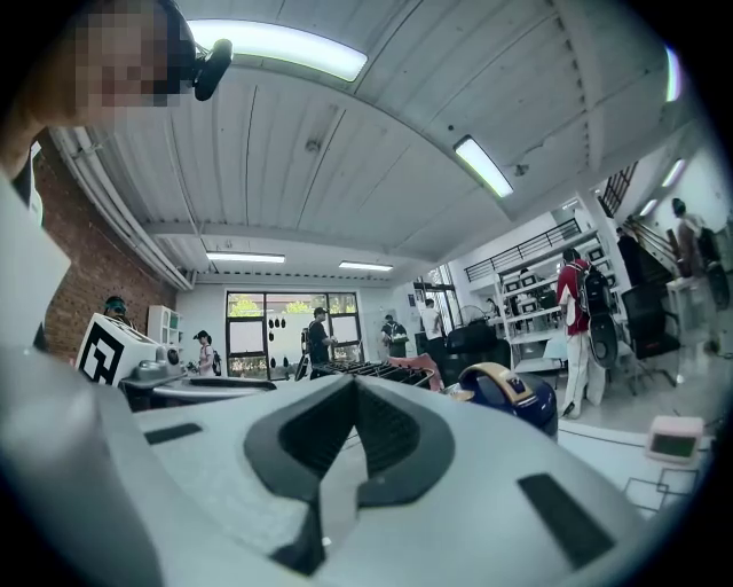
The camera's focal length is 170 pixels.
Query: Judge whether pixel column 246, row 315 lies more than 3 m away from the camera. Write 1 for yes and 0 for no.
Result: 1
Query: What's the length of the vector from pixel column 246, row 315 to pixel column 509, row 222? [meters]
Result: 5.872 m
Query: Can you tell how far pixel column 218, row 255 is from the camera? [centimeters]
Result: 208.7 cm
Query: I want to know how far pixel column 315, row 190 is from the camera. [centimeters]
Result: 185.5 cm
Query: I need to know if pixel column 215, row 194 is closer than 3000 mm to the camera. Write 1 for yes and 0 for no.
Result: 1
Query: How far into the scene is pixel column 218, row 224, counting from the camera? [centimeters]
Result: 196.8 cm
